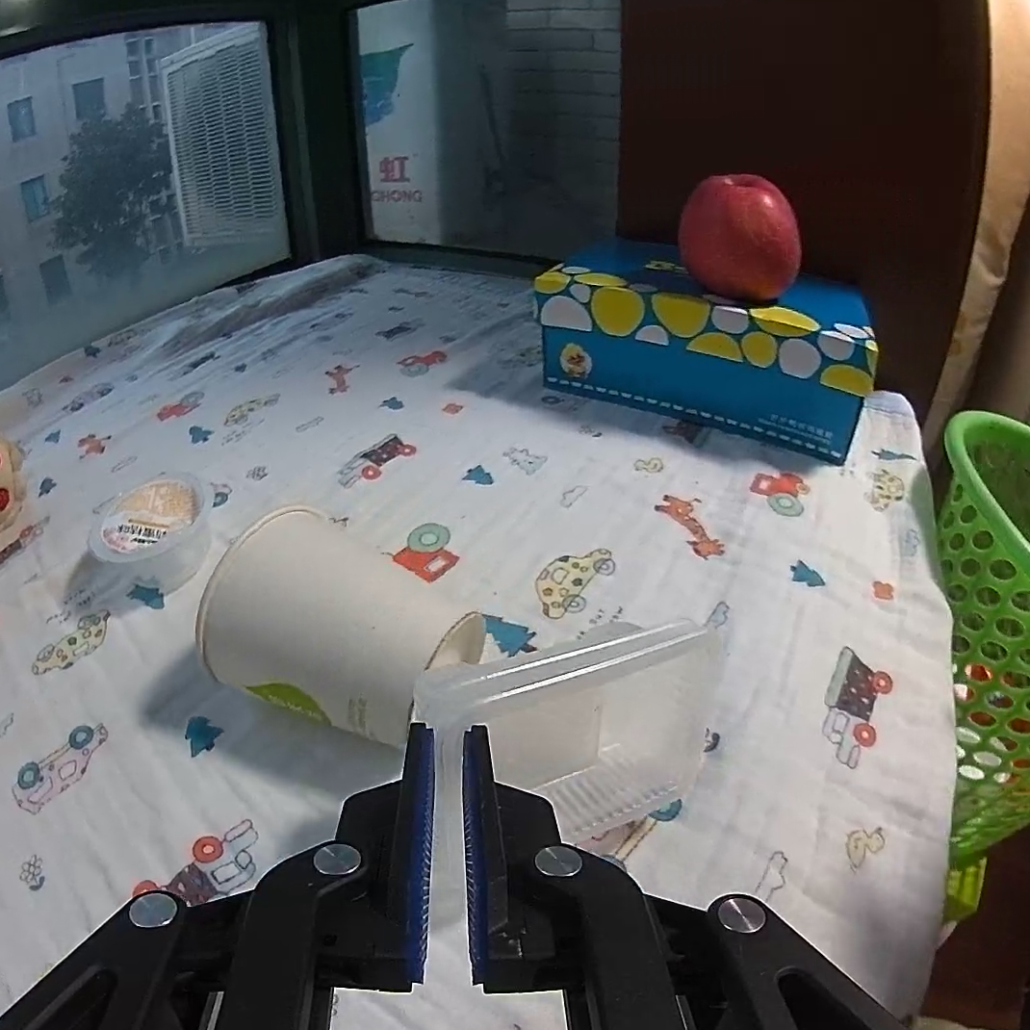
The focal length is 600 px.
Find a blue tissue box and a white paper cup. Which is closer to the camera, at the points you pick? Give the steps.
Blue tissue box: pixel (630, 329), depth: about 33.2 cm
White paper cup: pixel (309, 620), depth: about 18.8 cm
Compare the depths: 18.8 < 33.2
Closer to the camera: white paper cup
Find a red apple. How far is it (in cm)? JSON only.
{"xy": [736, 238], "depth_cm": 26.7}
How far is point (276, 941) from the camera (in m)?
0.062
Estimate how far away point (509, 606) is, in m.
0.255
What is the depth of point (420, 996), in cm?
14.5
